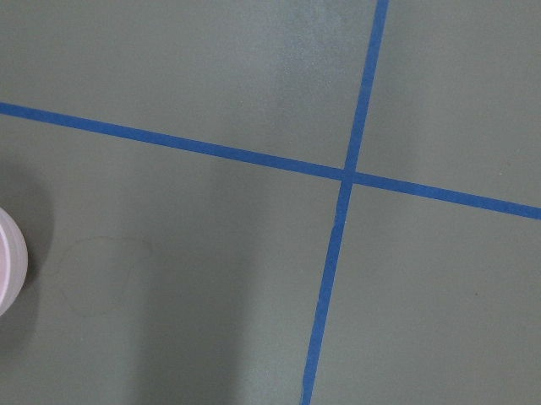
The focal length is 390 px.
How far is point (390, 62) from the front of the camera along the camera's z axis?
0.338m

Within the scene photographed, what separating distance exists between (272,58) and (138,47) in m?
0.118

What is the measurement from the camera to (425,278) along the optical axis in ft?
1.096

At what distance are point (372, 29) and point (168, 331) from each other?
316 millimetres

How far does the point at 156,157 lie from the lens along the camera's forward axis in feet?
1.109

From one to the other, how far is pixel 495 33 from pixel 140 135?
32.2cm

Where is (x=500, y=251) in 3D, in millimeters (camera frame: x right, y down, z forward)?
(197, 44, 334)

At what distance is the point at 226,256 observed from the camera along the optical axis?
336 mm

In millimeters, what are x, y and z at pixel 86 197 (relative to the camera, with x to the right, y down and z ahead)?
(-160, -4, 338)

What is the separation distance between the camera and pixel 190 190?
0.337m

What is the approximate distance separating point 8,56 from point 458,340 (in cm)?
46.2

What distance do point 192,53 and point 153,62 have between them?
3.5cm

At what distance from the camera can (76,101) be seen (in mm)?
340

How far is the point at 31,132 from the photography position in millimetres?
339

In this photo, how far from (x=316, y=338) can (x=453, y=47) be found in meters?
0.279

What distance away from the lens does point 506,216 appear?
1.098 ft

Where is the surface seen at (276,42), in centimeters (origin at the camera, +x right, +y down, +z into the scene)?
(0.5, -13.8, 33.9)

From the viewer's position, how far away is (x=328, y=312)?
0.334 meters
